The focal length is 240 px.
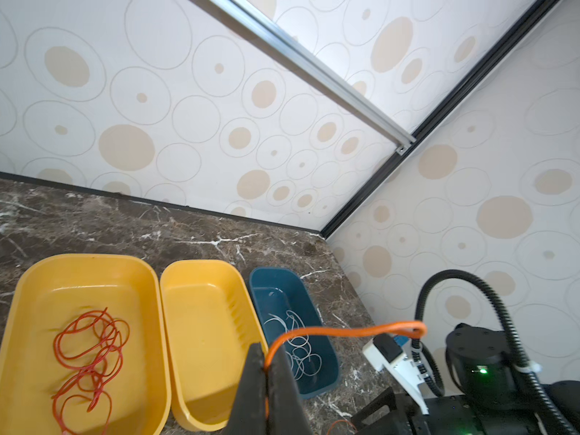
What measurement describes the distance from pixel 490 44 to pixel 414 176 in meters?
0.36

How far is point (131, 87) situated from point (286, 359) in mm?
519

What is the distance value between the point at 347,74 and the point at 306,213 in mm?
458

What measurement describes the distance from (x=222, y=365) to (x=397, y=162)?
774 millimetres

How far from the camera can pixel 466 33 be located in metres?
0.65

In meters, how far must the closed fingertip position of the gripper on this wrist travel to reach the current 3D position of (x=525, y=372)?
0.33

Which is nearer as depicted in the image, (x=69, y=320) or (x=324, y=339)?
(x=69, y=320)

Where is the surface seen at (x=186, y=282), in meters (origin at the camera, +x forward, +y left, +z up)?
(0.460, 0.205, -0.120)

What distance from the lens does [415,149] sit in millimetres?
839

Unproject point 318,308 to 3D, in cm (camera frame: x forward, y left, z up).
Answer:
(67.9, -7.3, -23.3)

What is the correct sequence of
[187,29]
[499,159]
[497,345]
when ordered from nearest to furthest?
1. [497,345]
2. [187,29]
3. [499,159]

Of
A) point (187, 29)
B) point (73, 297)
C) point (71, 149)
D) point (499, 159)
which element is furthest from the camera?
point (499, 159)

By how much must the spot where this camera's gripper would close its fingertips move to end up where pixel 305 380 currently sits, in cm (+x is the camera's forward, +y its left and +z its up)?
(40.6, -4.0, -25.8)

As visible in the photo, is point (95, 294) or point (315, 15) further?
point (315, 15)

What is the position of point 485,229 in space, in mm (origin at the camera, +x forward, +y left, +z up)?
(698, -510, -30)

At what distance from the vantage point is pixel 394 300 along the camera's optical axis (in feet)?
2.75

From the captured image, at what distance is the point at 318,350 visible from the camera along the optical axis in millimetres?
534

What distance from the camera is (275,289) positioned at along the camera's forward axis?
610 mm

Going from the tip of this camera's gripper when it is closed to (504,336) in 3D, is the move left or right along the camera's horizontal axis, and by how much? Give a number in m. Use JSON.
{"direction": "right", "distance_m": 0.257}

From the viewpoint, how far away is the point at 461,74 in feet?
2.41

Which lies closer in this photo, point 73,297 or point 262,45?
point 73,297

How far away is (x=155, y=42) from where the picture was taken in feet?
1.28

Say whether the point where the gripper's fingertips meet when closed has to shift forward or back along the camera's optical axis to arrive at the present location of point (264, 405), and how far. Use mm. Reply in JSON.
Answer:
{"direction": "back", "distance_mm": 28}

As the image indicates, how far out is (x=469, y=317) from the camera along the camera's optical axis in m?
0.70

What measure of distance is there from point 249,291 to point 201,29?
45.5 cm

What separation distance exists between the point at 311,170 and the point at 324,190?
122mm

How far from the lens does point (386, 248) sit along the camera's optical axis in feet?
2.89
